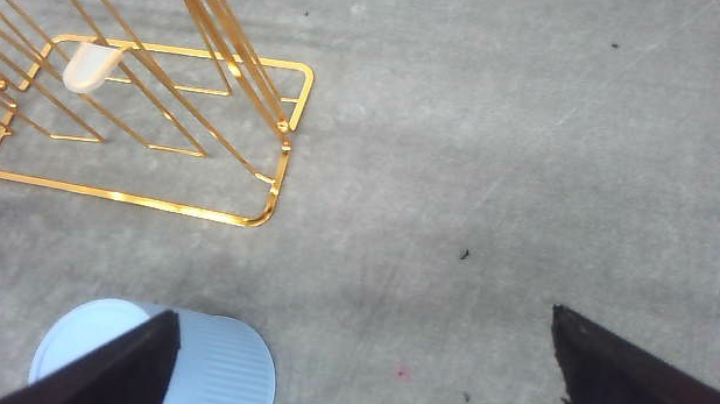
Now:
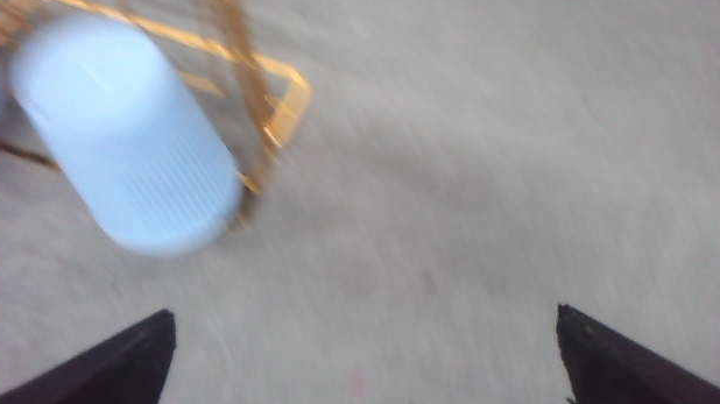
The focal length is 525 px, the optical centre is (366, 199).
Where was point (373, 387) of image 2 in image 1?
[418, 367]
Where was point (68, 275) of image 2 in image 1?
[108, 294]
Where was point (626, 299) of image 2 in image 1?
[689, 238]
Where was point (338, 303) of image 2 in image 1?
[371, 285]
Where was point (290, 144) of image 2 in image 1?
[304, 136]
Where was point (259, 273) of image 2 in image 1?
[288, 266]
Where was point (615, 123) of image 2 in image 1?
[648, 53]
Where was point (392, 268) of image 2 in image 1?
[422, 242]
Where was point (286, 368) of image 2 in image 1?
[325, 358]
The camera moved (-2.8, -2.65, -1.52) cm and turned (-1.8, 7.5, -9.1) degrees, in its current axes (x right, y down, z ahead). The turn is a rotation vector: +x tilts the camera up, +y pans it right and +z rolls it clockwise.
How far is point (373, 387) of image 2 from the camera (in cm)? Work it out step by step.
Match in image 1: (418, 367)
Lens distortion: small
Corrected for the turn = (418, 367) rotated by (1.8, -7.5, 9.1) degrees = (324, 349)
Disparity in x = 324 - 373 = -49 px
Pixels from centre = 324 - 366 = -42 px
Depth = (focal length · move right - pixels from centre · move ahead) / disparity = (525 · (-2.8) - (-42) · (-1.52)) / (-49) = (-1470 - 63.84) / (-49) = -1533.84 / (-49) = 31.3 cm
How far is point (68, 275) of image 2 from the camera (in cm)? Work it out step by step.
Match in image 1: (108, 294)
Lens distortion: small
Corrected for the turn = (108, 294) rotated by (1.8, -7.5, 9.1) degrees = (6, 233)
Disparity in x = 6 - 68 = -62 px
Pixels from centre = 6 - 366 = -360 px
Depth = (focal length · move right - pixels from centre · move ahead) / disparity = (525 · (-2.8) - (-360) · (-1.52)) / (-62) = (-1470 - 547.2) / (-62) = -2017.2 / (-62) = 32.5 cm
